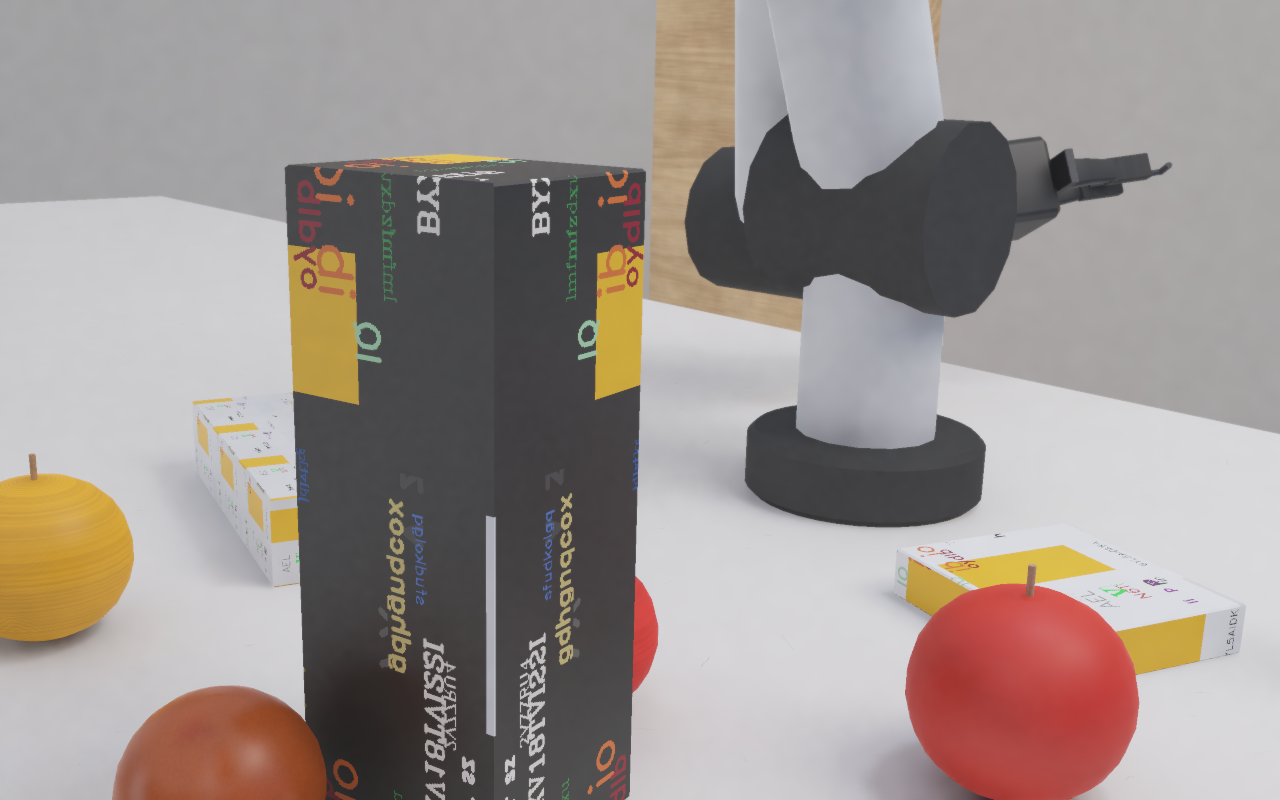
### What's the depth to the box at pixel <467, 472>? Measure in cm.
35.4

### Report the point-to-point distance between the point at <1145, 669> and the box at pixel <467, 472>. Measure in cm.
31.3

### How far into the scene is the point at <274, 783>, counting from the camera? Measure in cm.
36.0

### Distance of the point at <53, 498> from the lens? Measure in cm.
52.0

### I need to know: is the point at <325, 550> over 30 centimetres from the camera? Reply YES or NO.
YES

### quick check: the point at <476, 150> or the point at <663, 235> closer to cam?
point at <663, 235>

### Camera-to-point at <1145, 669> range? Measure in cm.
53.3

### Find the distance between the point at <827, 529> and the camera. Measure in cm.
68.9

